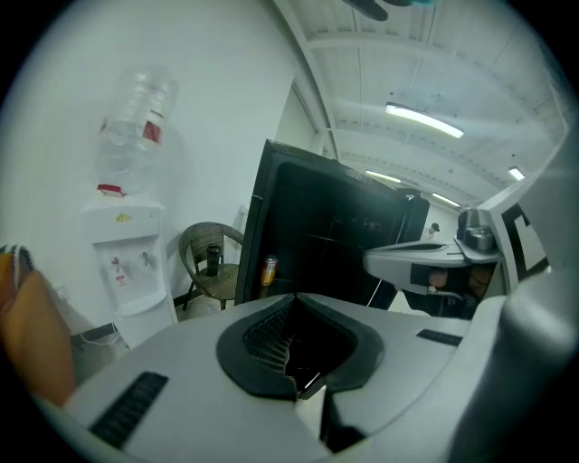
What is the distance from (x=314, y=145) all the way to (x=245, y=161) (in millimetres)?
2276

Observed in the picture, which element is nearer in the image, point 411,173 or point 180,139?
point 180,139

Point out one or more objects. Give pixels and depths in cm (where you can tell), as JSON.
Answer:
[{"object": "wicker chair", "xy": [209, 263], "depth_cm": 80.5}, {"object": "can", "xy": [269, 270], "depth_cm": 51.4}, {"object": "white water dispenser", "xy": [128, 254]}]

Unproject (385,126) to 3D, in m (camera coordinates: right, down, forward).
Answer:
(1.863, -2.047, 2.017)

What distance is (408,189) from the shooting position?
0.275 m

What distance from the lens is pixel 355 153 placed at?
11.878ft

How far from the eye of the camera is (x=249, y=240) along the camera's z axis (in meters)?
0.261

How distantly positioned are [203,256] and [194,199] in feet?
1.285

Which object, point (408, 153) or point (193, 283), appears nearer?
point (193, 283)

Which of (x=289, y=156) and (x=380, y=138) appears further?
(x=380, y=138)

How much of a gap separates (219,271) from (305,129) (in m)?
2.651

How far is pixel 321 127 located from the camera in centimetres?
245.1

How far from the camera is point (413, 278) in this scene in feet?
0.280

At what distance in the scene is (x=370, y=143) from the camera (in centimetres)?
280.8

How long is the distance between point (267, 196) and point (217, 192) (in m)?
0.869

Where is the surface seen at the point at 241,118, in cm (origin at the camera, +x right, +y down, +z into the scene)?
(-39.5, -85.1, 84.1)

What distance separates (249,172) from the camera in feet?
3.782

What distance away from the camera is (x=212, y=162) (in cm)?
79.1
